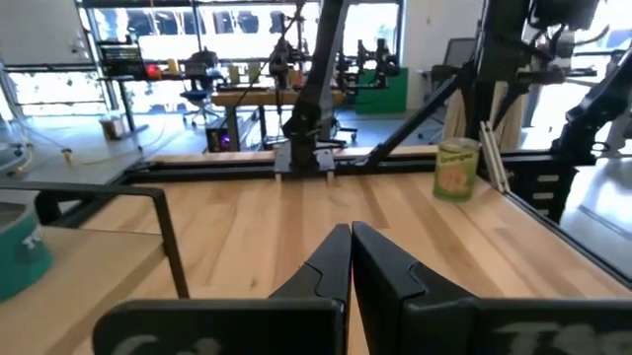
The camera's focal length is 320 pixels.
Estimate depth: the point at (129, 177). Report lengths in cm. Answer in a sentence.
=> The camera sees the point at (129, 177) at a depth of 65.4 cm.
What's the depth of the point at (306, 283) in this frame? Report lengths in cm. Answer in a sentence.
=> The distance between the lens and the point at (306, 283) is 6.5 cm.
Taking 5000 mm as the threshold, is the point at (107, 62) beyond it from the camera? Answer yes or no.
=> No
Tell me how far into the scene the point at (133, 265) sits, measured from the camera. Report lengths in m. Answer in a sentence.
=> In camera coordinates, the point at (133, 265) has a depth of 0.177 m.
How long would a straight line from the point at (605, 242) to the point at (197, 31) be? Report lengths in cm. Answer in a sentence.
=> distance from the point at (605, 242) to the point at (197, 31) is roughly 408.0 cm
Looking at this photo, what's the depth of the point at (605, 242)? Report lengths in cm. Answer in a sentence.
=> From the viewpoint of this photo, the point at (605, 242) is 191.6 cm away.
